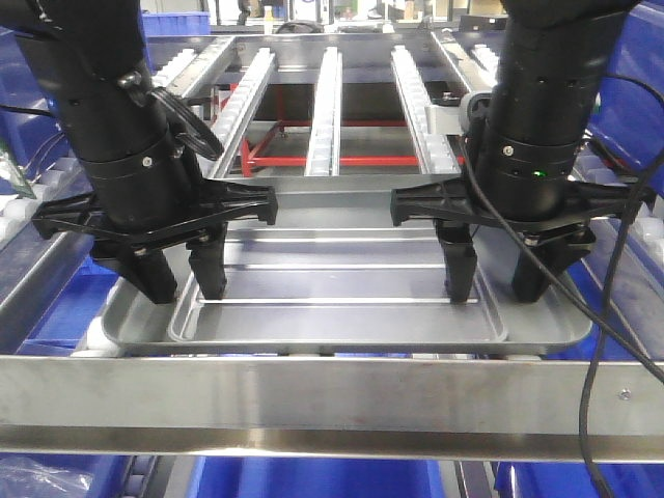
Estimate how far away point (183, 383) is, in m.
0.330
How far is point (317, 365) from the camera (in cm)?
31.9
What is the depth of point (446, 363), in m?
0.316
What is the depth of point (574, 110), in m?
0.279
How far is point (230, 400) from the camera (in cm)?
33.9
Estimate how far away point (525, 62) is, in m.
0.271
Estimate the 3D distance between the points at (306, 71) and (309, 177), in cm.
69.0
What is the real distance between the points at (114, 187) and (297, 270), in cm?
17.0
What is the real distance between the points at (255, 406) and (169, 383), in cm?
5.8
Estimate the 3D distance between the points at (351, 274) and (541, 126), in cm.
19.1
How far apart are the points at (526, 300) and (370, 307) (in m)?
0.119
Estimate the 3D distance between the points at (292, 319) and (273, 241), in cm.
11.1
